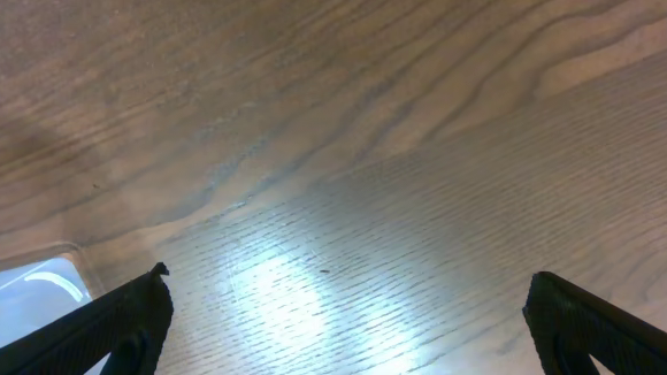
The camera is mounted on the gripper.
> What lateral offset do the fingertips have to make up to be aligned with the container at (32, 289)? Tell me briefly.
21.5 centimeters left to line up with the container at (32, 289).
> After going 16 centimeters forward, am I still short of the container at (32, 289)? True or false?
False
